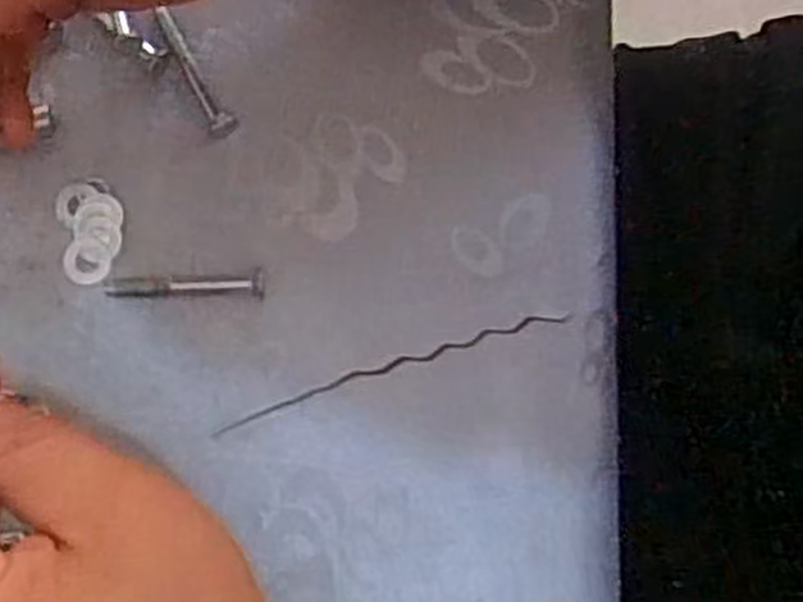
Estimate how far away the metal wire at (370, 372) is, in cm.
34.4
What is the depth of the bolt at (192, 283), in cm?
34.8
